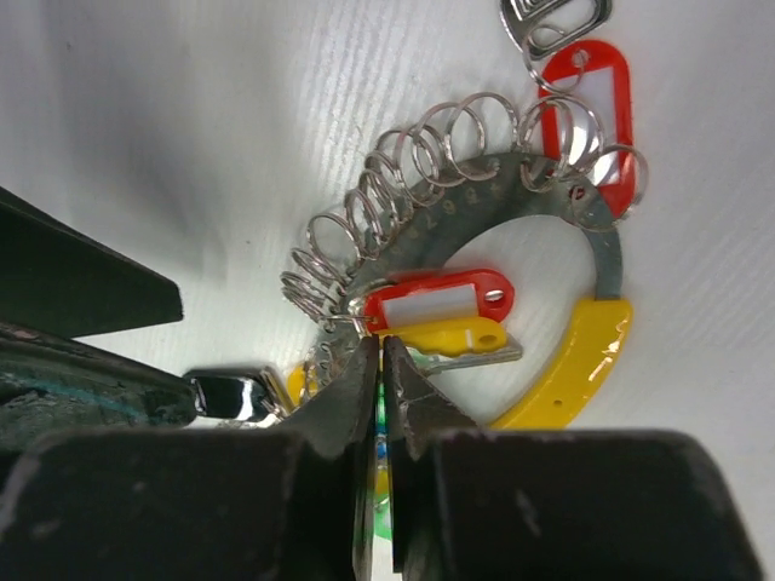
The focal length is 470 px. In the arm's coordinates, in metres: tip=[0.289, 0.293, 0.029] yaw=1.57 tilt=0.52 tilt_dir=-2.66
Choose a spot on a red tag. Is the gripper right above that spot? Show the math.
Red tag: pixel (436, 295)
Going straight down, the gripper lands at: (388, 332)
Error right in the image ≈ 0.015 m
Error up in the image ≈ 0.014 m
Image right, in the arm's axes = (cos(yaw), sin(yaw)) = (cos(1.57), sin(1.57)) = (0.001, 1.000)
Image up, in the arm's axes = (-sin(yaw), cos(yaw)) = (-1.000, 0.001)
Move = error right × image right + error up × image up = 0.015 × (0.001, 1.000) + 0.014 × (-1.000, 0.001) = (-0.014, 0.015) m
Goal = tip + move = (0.289, 0.293) + (-0.014, 0.015) = (0.275, 0.308) m
Length of the move = √((-0.014)² + 0.015²) = 0.021 m
Lined up (within 0.02 m)? 0.021 ≥ 0.02, so no
